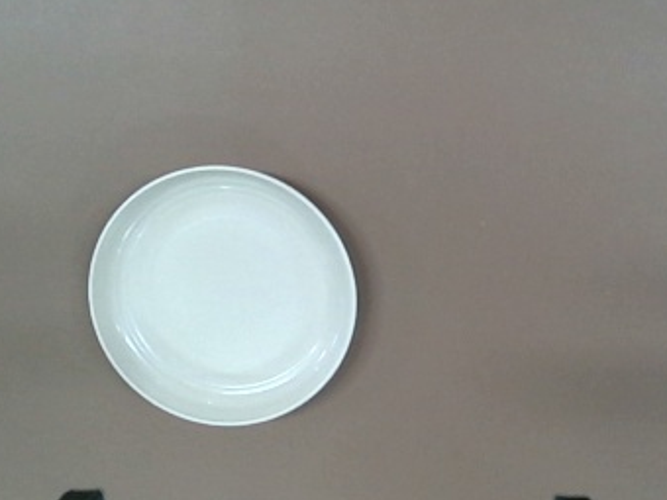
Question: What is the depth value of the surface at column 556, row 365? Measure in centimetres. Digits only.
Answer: 57.4

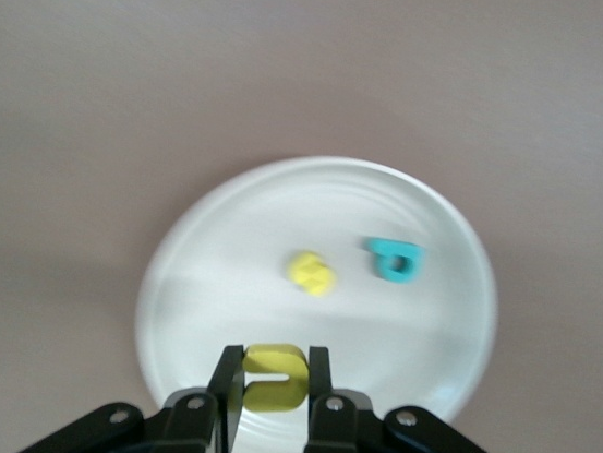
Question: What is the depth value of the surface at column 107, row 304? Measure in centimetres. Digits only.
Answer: 24.8

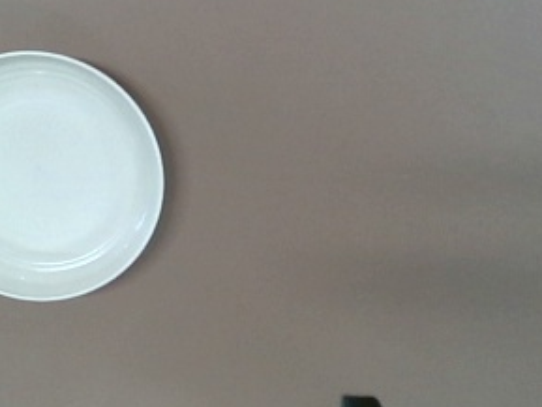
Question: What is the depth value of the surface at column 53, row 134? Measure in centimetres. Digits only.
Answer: 54.9

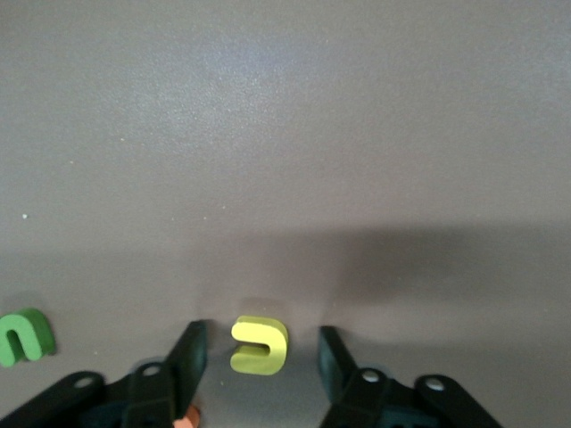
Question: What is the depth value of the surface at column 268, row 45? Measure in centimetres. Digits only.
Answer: 14.1

